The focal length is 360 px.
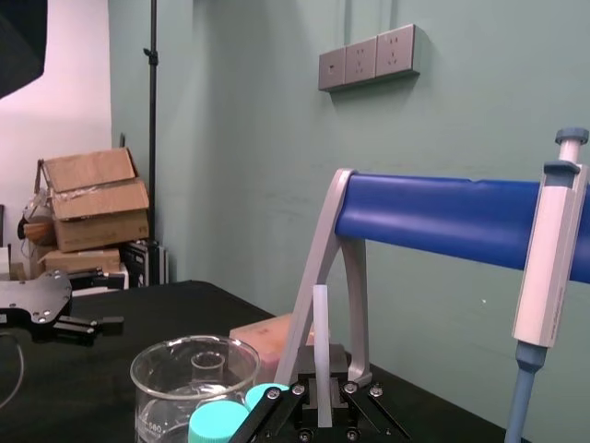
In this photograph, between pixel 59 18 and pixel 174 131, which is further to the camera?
pixel 59 18

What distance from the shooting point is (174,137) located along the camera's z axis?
66.16 inches

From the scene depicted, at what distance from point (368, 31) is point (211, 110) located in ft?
2.494

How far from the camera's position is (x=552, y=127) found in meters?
0.582

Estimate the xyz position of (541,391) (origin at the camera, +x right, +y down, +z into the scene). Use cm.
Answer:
(40.8, 27.6, 60.4)

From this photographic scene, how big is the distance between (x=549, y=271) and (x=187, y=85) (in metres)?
1.602

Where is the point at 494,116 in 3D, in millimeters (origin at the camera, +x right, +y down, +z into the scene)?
(351, -199, 647)

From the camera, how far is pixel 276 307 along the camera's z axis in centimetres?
116.9

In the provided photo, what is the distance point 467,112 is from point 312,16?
0.534 m

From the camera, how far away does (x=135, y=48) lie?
207.4cm

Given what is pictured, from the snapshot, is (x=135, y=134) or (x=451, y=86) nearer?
(x=451, y=86)

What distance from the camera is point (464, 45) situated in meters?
0.679

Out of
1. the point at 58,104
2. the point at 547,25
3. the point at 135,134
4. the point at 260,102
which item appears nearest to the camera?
the point at 547,25

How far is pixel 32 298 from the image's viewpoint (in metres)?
0.356

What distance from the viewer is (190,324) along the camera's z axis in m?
0.626

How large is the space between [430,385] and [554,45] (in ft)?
2.197

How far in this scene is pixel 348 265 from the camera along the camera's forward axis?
43.3cm

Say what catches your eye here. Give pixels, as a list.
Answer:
- stirring rod (320, 323)
